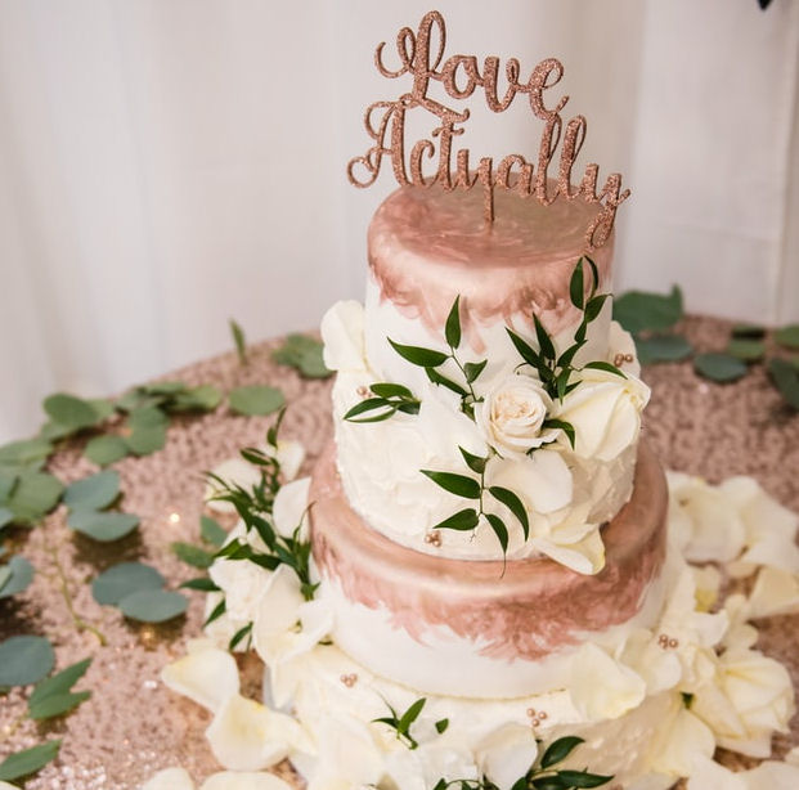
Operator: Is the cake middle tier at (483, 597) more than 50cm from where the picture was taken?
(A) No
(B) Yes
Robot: (B) Yes
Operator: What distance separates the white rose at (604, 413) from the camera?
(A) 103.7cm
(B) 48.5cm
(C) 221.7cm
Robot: (A) 103.7cm
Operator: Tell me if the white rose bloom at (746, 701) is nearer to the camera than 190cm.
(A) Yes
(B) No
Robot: (A) Yes
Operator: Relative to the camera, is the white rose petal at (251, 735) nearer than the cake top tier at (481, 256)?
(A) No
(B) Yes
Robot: (A) No
